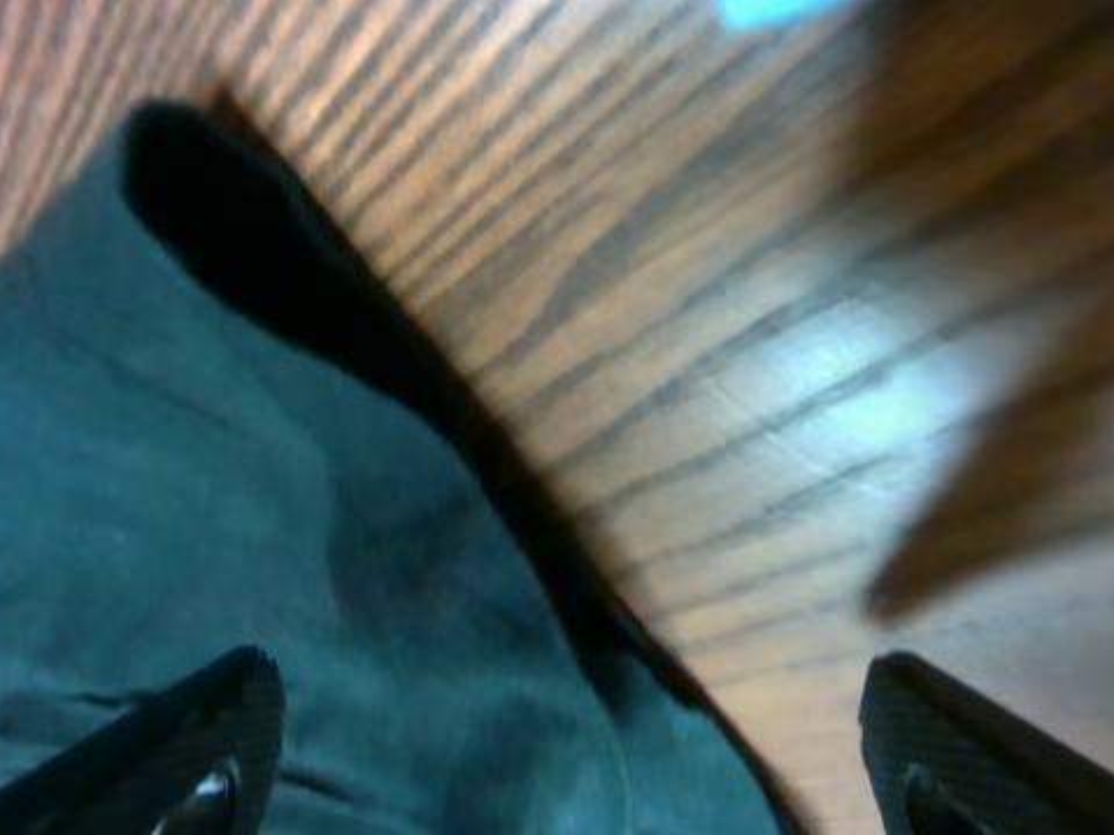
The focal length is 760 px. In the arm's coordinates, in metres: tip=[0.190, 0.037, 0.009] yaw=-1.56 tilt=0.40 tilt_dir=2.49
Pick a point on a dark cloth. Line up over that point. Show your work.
Dark cloth: pixel (140, 494)
Where the gripper would land: (604, 562)
Error right in the picture ~ -0.072 m
Error up in the picture ~ 0.003 m
Picture right, in the arm's axes = (cos(yaw), sin(yaw)) = (cos(-1.56), sin(-1.56)) = (0.011, -1.000)
Picture up, in the arm's axes = (-sin(yaw), cos(yaw)) = (1.000, 0.011)
Move = error right * picture right + error up * picture up = -0.072 * (0.011, -1.000) + 0.003 * (1.000, 0.011) = (0.002, 0.072) m
Target = tip + move = (0.190, 0.037) + (0.002, 0.072) = (0.192, 0.109) m
Distance to move = sqrt(0.002**2 + 0.072**2) = 0.072 m
Lined up already (within 0.02 m)? 0.072 >= 0.02, so no
